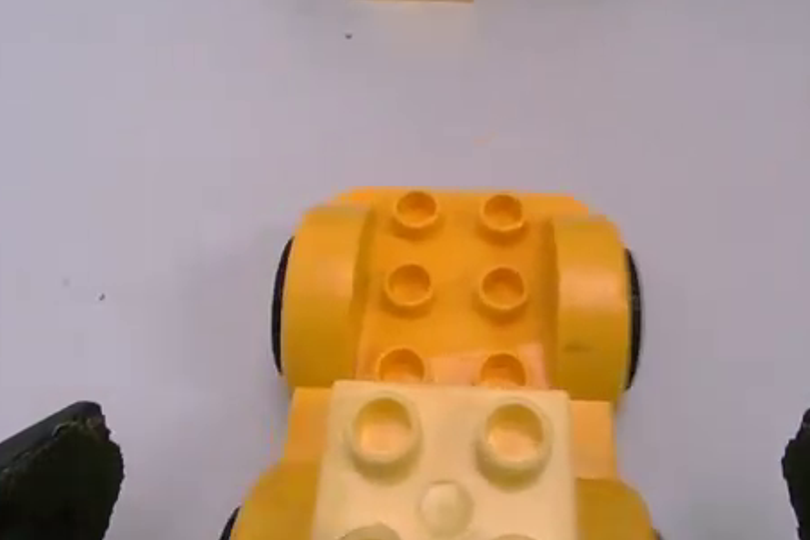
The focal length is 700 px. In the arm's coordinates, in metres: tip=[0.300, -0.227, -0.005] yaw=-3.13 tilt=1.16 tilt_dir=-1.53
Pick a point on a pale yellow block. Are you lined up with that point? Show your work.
Pale yellow block: at (444, 499)
Spot straight below the gripper: (449, 445)
Error right in the picture ≈ 0.000 m
Error up in the picture ≈ -0.009 m
Picture right, in the arm's axes = (cos(yaw), sin(yaw)) = (cos(-3.13), sin(-3.13)) = (-1.000, -0.012)
Picture up, in the arm's axes = (-sin(yaw), cos(yaw)) = (0.012, -1.000)
Move = error right × picture right + error up × picture up = 0.000 × (-1.000, -0.012) + (-0.009) × (0.012, -1.000) = (0.000, 0.009) m
Goal = tip + move = (0.300, -0.227) + (0.000, 0.009) = (0.300, -0.218) m
Length of the move = √(0.000² + 0.009²) = 0.009 m
Lined up (within 0.02 m)? 0.009 < 0.02, so yes
